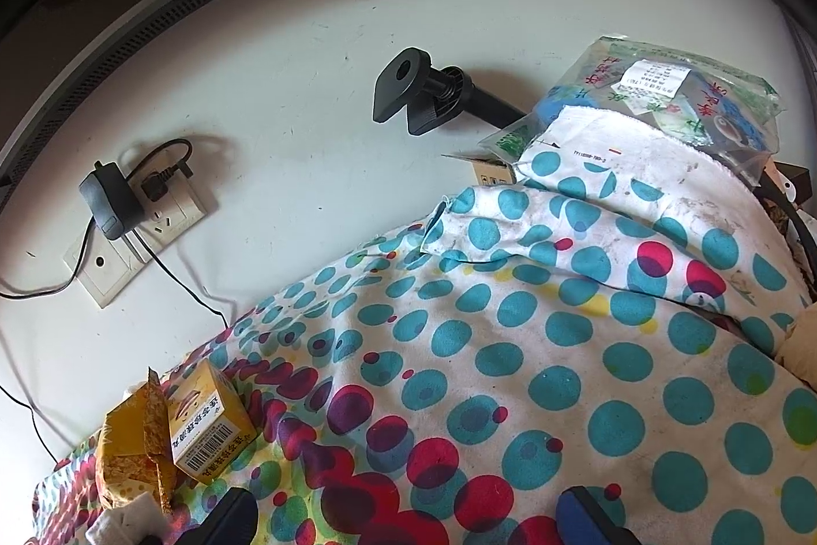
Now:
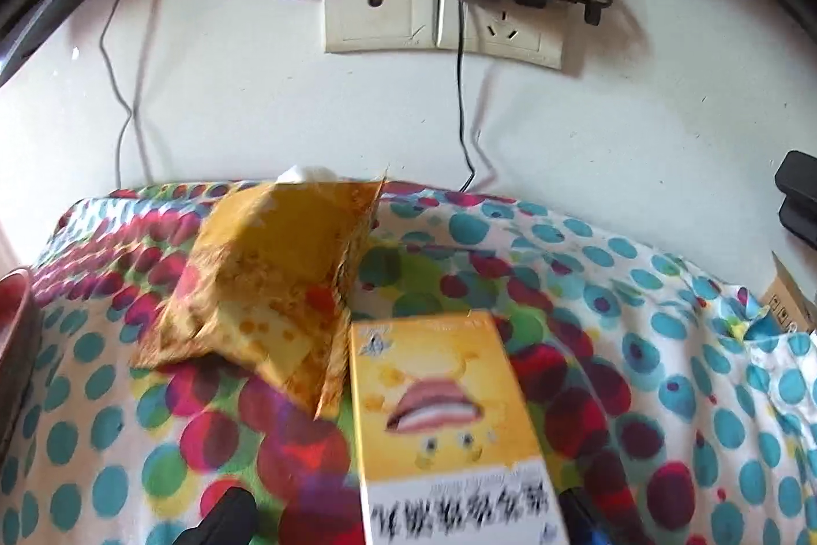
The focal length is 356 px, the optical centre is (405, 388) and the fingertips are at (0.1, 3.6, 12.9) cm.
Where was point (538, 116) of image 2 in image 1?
[222, 250]
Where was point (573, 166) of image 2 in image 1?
[270, 254]
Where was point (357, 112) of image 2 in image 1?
[142, 330]
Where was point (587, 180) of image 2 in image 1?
[280, 256]
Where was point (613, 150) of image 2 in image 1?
[276, 224]
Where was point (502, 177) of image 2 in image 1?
[240, 300]
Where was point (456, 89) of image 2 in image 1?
[171, 277]
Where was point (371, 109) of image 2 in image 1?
[147, 323]
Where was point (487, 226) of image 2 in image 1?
[226, 346]
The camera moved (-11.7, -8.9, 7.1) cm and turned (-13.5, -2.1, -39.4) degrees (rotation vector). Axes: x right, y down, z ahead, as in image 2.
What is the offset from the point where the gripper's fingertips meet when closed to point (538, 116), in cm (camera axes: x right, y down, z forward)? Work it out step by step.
Same point in image 1: (222, 250)
Lens distortion: too large to triangulate
Estimated depth: about 18.4 cm
Right of the camera: about 9.4 cm
Down from the camera: about -19.2 cm
From the fingertips = (right, down, depth) - fingertips = (9.4, -19.2, 18.4) - (0.1, 3.6, 12.9) = (9.3, -22.8, 5.5) cm
Would closing now pinch that exact spot? no
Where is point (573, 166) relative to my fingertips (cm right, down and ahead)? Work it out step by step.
Same point in image 1: (270, 254)
Lens distortion: too large to triangulate
Estimated depth: about 20.5 cm
Right of the camera: about 12.5 cm
Down from the camera: about -16.5 cm
From the fingertips = (right, down, depth) - fingertips = (12.5, -16.5, 20.5) - (0.1, 3.6, 12.9) = (12.4, -20.1, 7.6) cm
Would closing now pinch that exact spot? no
